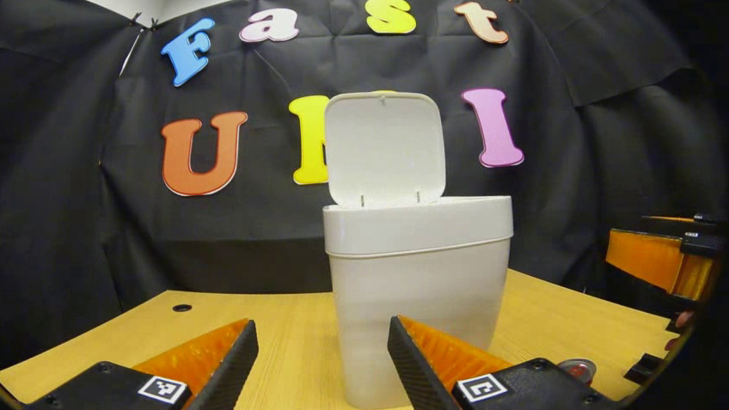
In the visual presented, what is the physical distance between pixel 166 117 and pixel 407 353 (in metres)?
0.974

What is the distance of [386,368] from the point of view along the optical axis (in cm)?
22.7

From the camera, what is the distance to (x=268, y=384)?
11.40 inches

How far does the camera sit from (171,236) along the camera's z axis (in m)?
0.663

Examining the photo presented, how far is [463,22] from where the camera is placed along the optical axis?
782 mm

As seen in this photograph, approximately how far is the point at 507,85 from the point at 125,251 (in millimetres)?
1401

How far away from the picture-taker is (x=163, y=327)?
404mm

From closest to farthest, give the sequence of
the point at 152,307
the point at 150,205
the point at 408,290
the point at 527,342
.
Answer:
1. the point at 408,290
2. the point at 527,342
3. the point at 152,307
4. the point at 150,205

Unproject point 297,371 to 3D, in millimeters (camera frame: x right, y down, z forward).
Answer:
(-91, 284, 331)

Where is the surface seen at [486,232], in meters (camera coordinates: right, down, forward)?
(0.109, 0.027, 0.227)

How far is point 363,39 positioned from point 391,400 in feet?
3.395

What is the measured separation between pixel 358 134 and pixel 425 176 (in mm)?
126

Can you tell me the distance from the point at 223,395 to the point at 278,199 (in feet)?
2.226

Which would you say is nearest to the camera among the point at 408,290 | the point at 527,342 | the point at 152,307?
the point at 408,290

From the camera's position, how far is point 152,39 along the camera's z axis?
2.156ft

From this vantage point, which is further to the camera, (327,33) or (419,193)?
(327,33)

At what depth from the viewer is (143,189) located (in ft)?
2.106

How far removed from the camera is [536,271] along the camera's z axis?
0.745 metres

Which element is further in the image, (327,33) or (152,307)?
(327,33)

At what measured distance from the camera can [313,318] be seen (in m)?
0.531

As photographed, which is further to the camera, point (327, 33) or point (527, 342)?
point (327, 33)

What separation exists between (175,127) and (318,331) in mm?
790

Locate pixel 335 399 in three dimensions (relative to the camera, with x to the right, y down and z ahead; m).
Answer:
(-0.026, 0.283, 0.268)
